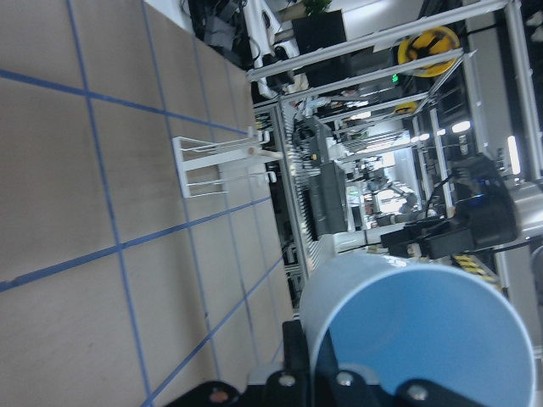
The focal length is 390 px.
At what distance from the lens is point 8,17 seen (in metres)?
0.48

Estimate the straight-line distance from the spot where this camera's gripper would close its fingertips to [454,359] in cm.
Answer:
6.7

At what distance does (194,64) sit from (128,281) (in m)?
0.65

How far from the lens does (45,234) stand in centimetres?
47.6

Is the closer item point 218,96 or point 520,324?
point 520,324

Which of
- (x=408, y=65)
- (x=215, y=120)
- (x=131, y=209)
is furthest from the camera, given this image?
(x=408, y=65)

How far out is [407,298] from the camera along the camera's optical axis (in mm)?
192

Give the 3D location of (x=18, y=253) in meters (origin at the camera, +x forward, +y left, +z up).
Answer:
(0.436, 0.284, -0.054)

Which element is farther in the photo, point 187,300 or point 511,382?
point 187,300

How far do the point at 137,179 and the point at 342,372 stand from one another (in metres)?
0.64

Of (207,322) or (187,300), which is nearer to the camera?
(187,300)

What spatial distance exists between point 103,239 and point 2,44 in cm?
27.6

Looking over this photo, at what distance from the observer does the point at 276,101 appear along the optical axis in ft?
6.61

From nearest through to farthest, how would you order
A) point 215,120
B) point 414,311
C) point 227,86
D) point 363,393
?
point 363,393 < point 414,311 < point 215,120 < point 227,86

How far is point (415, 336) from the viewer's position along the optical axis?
189 millimetres

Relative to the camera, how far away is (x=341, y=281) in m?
0.15

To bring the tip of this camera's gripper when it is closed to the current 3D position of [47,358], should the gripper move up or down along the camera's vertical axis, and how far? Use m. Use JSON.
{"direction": "down", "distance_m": 0.117}

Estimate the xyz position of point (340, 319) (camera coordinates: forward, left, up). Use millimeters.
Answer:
(197, -33, -57)

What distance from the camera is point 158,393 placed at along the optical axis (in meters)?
0.63

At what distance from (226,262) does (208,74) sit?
53.8cm

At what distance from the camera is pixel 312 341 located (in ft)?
0.45

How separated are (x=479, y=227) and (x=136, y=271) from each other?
20.26 inches

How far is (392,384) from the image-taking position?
0.597ft

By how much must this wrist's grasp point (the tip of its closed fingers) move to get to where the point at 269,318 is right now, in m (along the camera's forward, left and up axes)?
(1.074, 0.026, -0.298)

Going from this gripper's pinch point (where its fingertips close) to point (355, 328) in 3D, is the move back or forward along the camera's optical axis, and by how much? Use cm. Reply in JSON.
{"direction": "forward", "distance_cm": 3.9}

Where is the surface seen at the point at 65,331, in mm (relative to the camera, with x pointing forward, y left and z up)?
(479, 254, -154)

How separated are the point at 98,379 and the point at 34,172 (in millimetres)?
279
